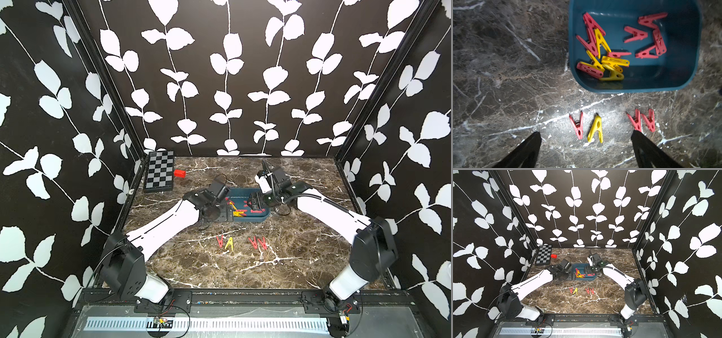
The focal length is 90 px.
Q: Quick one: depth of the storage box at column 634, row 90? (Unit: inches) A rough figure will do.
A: 6 in
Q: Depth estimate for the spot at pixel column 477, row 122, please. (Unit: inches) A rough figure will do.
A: 7 in
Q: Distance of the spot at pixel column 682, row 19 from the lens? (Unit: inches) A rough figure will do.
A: 8 in
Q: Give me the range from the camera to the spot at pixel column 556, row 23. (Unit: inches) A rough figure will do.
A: 8 in
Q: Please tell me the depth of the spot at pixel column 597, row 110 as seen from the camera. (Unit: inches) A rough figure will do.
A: 9 in
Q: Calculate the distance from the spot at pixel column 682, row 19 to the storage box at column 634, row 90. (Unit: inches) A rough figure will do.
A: 7 in
